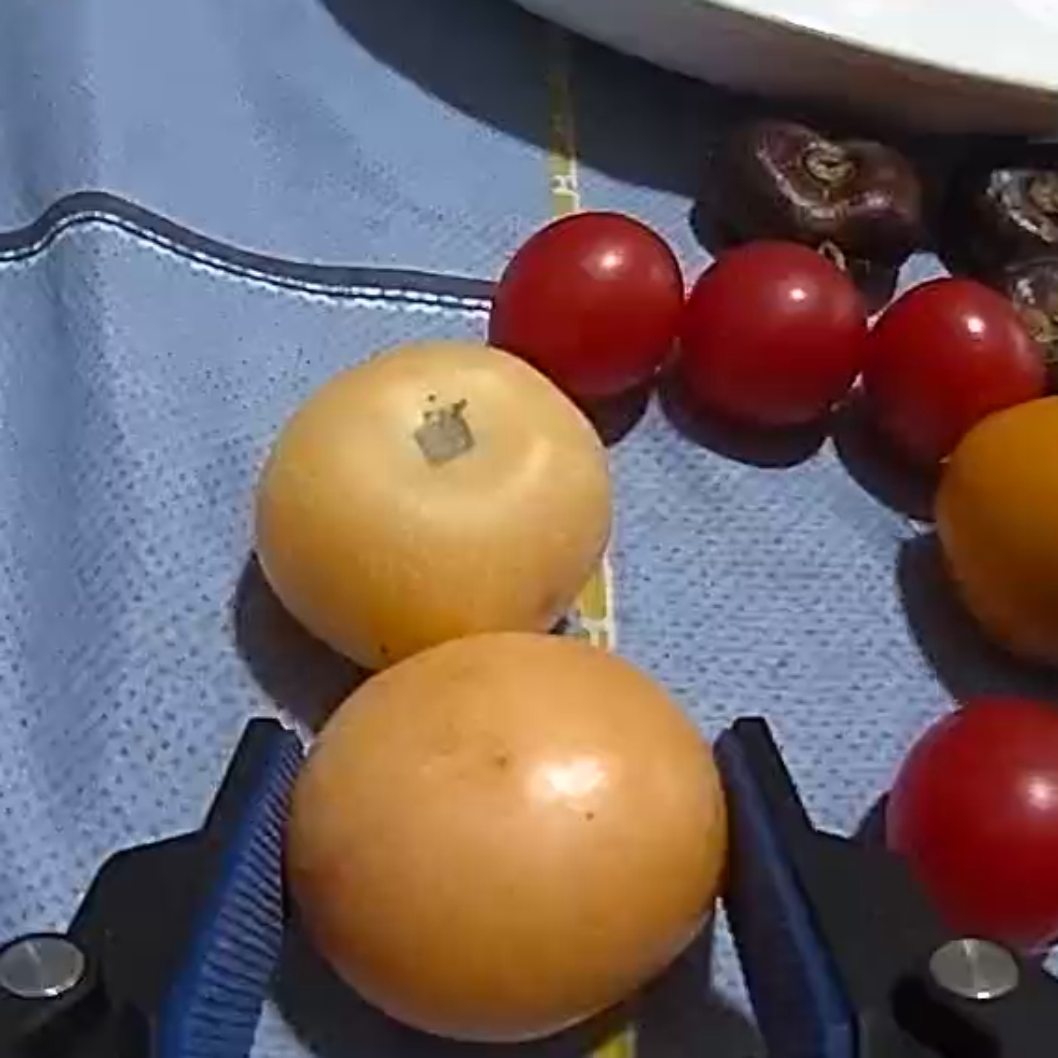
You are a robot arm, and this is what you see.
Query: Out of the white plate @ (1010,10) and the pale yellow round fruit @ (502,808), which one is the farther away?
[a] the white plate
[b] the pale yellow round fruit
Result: a
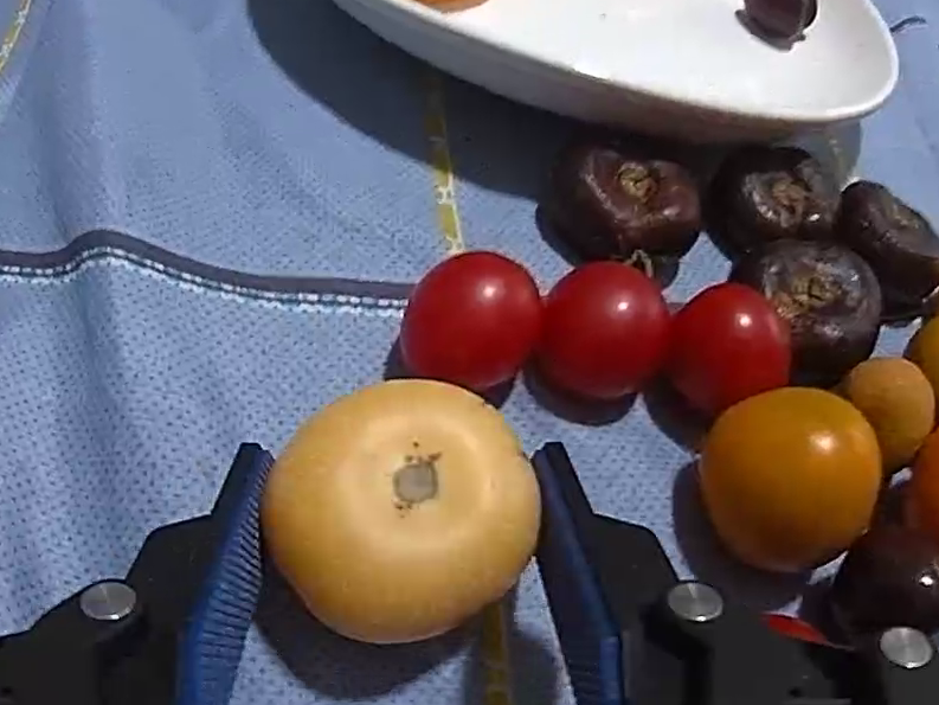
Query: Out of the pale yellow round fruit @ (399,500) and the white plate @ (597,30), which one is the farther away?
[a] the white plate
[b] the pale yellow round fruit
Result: a
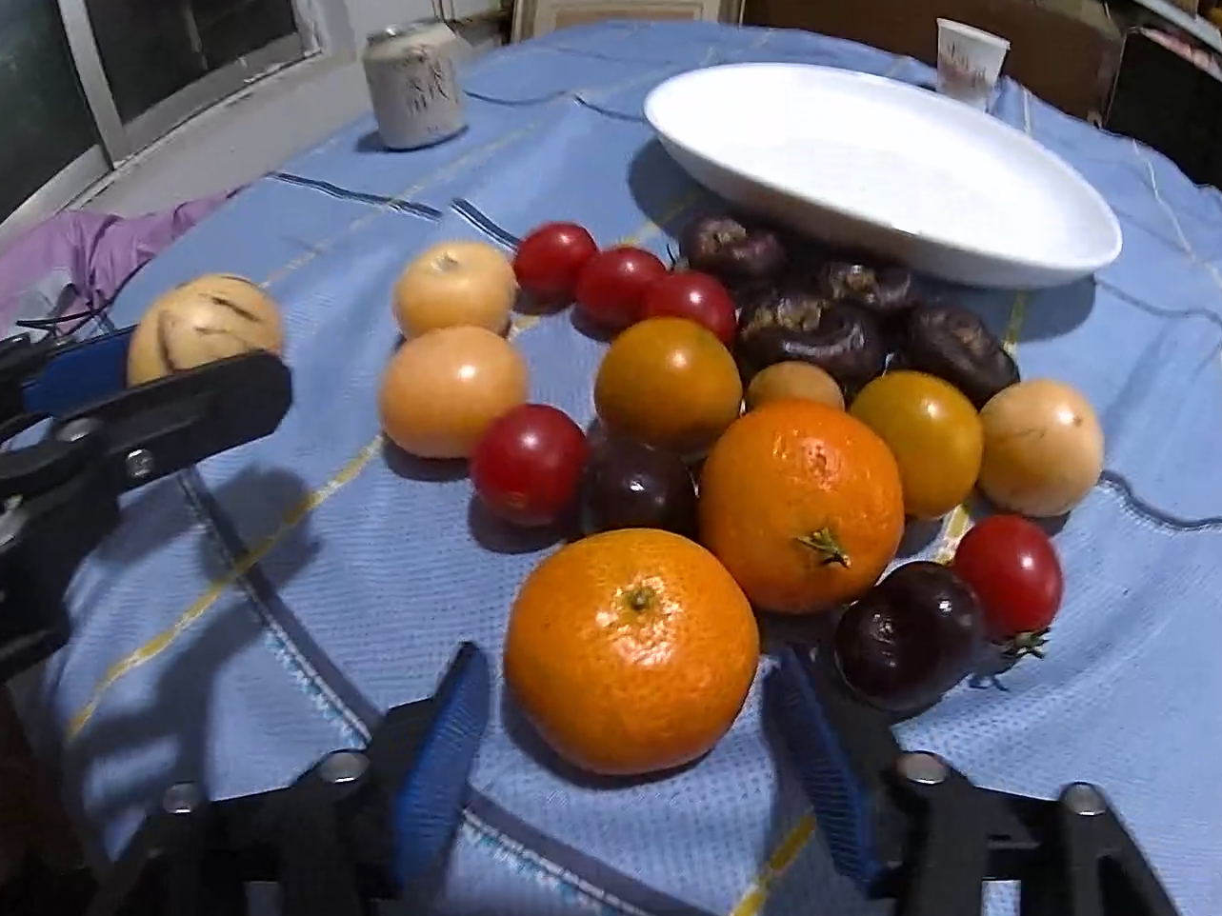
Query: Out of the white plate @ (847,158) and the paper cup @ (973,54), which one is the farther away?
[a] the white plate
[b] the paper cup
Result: b
